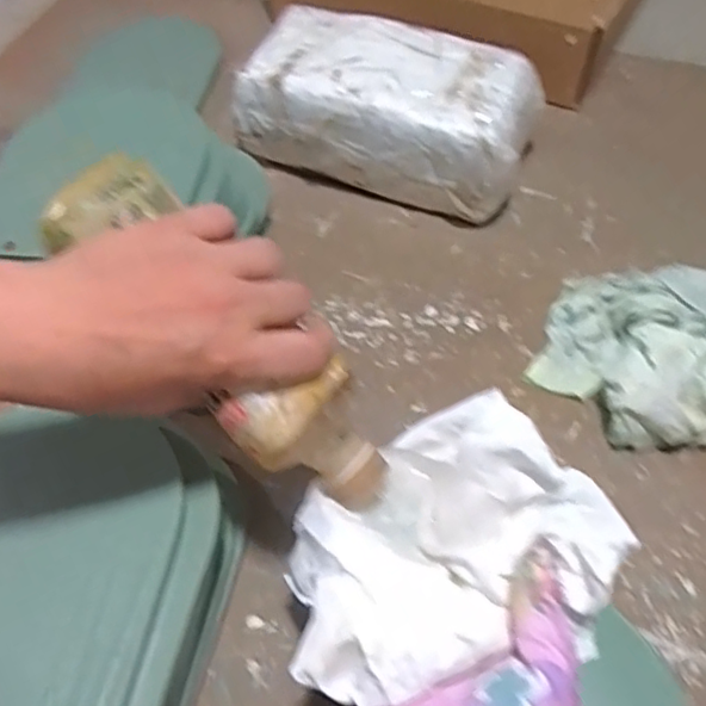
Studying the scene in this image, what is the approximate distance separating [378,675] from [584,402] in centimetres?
27.7

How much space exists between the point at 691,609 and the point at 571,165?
1.259 ft

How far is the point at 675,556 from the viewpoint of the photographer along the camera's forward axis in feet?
1.417

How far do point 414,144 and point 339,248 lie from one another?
107 mm

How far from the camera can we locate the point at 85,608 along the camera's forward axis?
331 mm

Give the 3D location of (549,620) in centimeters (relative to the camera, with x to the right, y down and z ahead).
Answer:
(8.3, 11.3, 29.5)

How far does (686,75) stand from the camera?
2.246ft

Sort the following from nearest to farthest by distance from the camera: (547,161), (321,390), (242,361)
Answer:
(242,361) → (321,390) → (547,161)

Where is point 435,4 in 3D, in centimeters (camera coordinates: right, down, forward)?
(8.3, -35.0, 69.4)

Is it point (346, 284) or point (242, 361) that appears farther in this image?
point (346, 284)

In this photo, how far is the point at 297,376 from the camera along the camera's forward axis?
0.313 m

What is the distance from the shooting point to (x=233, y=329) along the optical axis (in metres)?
0.286

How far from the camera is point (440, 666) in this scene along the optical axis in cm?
29.4

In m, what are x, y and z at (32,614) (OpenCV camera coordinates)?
(-0.154, 0.126, 0.332)

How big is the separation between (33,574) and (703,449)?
41.8cm

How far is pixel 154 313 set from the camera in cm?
27.4

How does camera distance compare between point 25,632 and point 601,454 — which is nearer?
point 25,632

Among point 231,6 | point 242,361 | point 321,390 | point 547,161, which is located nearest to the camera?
point 242,361

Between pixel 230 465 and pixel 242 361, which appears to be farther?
pixel 230 465

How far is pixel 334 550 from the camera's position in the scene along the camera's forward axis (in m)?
0.327

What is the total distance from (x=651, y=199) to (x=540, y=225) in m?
0.106

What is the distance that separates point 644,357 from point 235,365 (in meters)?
0.290

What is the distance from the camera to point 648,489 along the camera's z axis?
1.500ft
